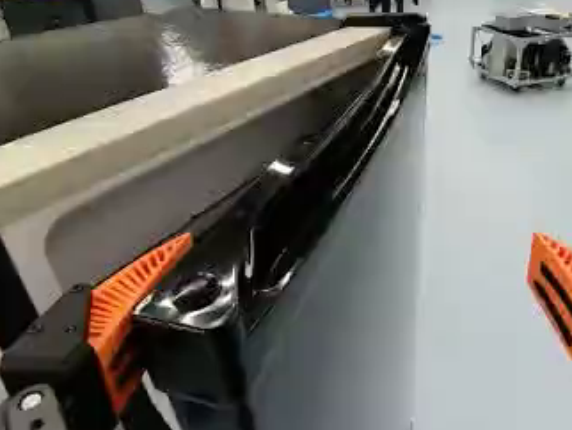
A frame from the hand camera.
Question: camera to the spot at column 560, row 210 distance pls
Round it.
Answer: 1.4 m

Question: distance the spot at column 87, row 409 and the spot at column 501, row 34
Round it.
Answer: 3.0 m

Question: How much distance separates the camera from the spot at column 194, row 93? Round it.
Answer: 0.3 m

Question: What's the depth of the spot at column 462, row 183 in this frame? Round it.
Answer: 1.6 m

